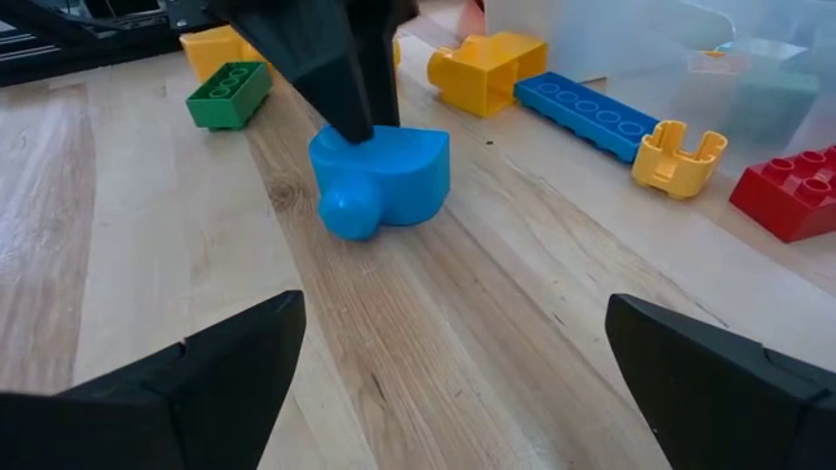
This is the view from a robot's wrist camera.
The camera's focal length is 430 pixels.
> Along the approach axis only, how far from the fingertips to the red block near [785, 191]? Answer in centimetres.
7.7
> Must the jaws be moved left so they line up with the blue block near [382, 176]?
Yes.
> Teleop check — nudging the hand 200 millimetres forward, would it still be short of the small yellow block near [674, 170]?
No.
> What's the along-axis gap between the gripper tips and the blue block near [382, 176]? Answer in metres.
0.086
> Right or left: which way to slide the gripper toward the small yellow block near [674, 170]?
right
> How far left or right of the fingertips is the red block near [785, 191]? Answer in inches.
right 5.6
